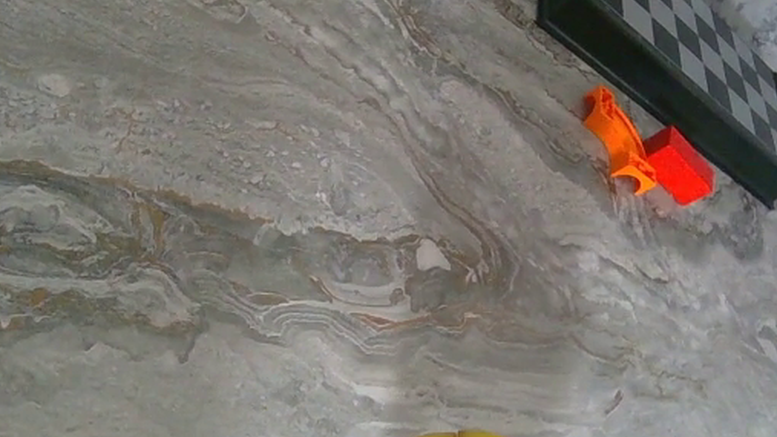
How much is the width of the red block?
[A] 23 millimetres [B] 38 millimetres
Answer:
B
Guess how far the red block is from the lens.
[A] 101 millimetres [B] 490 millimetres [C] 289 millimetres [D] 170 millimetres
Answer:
B
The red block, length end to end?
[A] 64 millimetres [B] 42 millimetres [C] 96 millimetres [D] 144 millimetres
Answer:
A
